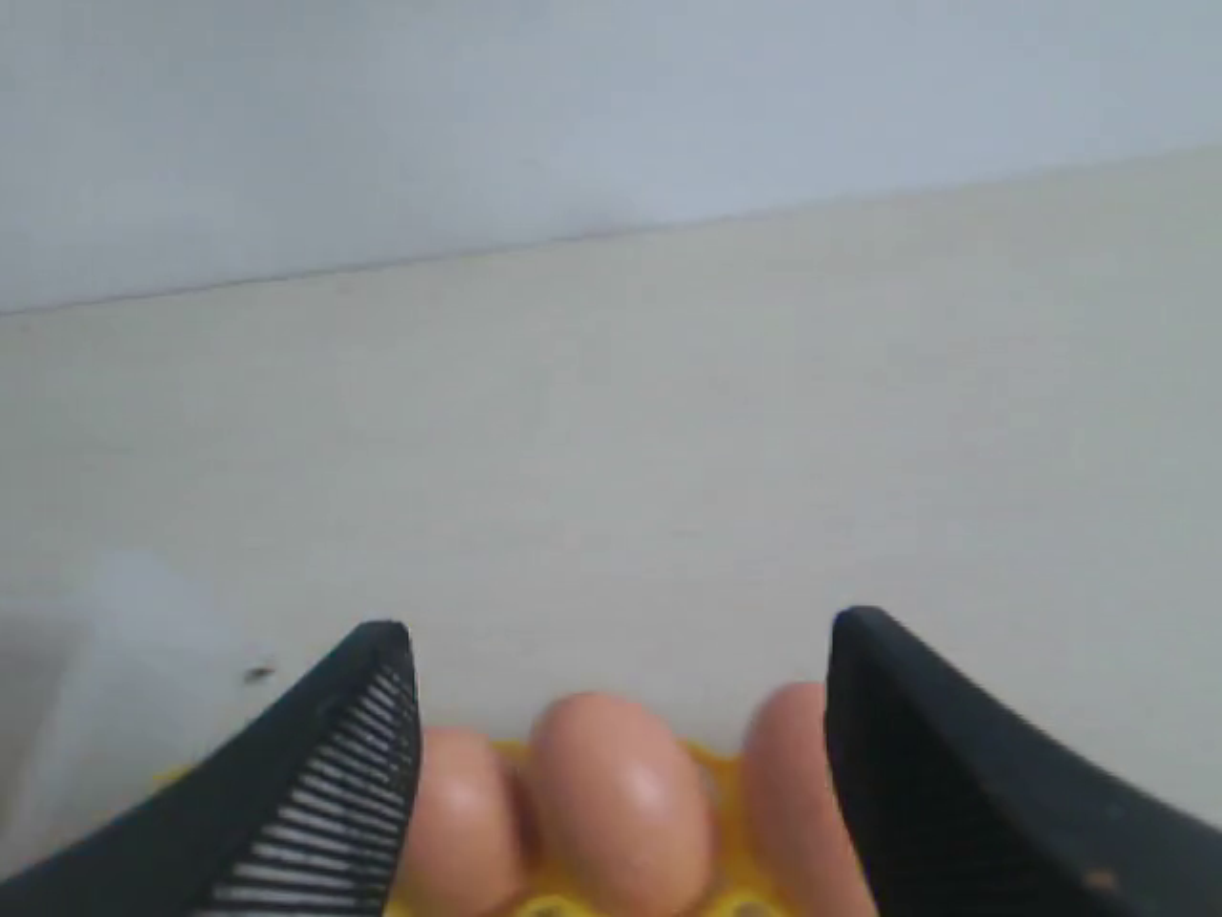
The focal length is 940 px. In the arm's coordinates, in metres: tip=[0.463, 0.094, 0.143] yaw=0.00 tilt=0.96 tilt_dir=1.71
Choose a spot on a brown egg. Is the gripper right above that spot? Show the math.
Brown egg: pixel (617, 788)
Going straight down, the gripper lands at: (701, 850)
Gap right in the image ~ -0.018 m
Gap up in the image ~ 0.012 m
Image right, in the arm's axes = (cos(yaw), sin(yaw)) = (cos(0.00), sin(0.00)) = (1.000, 0.000)
Image up, in the arm's axes = (-sin(yaw), cos(yaw)) = (0.000, 1.000)
Move = gap right * image right + gap up * image up = -0.018 * (1.000, 0.000) + 0.012 * (0.000, 1.000) = (-0.018, 0.012) m
Target = tip + move = (0.463, 0.094) + (-0.018, 0.012) = (0.445, 0.106) m
Distance to move = sqrt((-0.018)**2 + 0.012**2) = 0.022 m
Lined up (within 0.02 m)? 0.022 >= 0.02, so no
